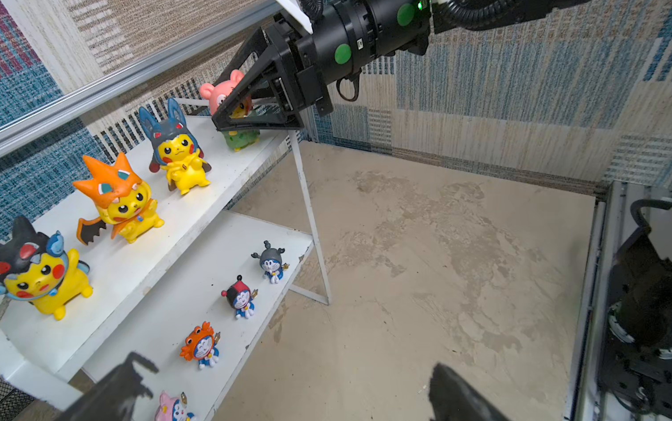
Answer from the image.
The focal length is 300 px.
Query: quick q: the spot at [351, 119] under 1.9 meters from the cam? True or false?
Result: True
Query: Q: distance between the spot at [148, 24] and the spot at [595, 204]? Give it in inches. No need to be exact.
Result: 36 inches
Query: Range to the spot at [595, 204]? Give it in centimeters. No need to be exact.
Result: 65 centimeters
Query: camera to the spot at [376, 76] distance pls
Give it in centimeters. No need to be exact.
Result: 79 centimeters
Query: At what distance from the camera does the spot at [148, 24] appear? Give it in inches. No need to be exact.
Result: 21 inches
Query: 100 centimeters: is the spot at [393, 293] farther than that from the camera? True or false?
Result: False
